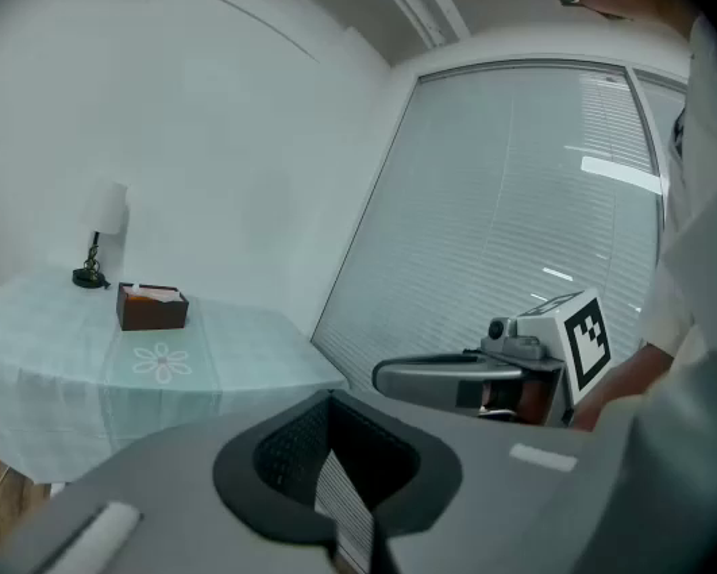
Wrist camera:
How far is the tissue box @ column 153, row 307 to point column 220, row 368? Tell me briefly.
27.1 centimeters
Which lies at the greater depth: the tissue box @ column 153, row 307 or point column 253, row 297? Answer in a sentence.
Point column 253, row 297 is farther.
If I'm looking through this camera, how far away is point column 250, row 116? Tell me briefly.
70.5 centimeters or so.
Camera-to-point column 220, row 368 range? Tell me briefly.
Roughly 45.8 centimeters from the viewpoint.
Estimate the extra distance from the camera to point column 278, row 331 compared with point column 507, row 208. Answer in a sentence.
I'd say 28.8 centimeters.
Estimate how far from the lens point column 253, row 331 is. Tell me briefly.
Around 75.6 centimeters.
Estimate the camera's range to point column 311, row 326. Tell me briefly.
100.4 centimeters or so.
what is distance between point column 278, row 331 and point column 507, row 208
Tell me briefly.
101.7 centimeters or so.
